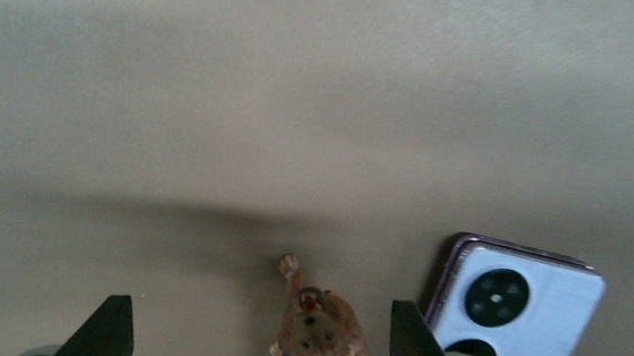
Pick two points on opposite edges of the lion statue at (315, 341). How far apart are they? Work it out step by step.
Actual size ~ 3.3 cm
Opposite edges: (276, 341), (364, 343)
Size in pixels = sqrt((364 - 276)**2 + (343 - 341)**2) = 88 px
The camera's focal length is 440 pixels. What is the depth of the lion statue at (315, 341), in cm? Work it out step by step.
Depth = focal length * actual size / size in pixels = 440 * 3.3 / 88 = 16.5 cm
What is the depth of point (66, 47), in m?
0.185
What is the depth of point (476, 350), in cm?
21.4
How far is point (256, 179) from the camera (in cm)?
20.3
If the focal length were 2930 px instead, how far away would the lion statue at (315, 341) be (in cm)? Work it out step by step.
Depth = focal length * actual size / size in pixels = 2930 * 3.3 / 88 = 109.9 cm
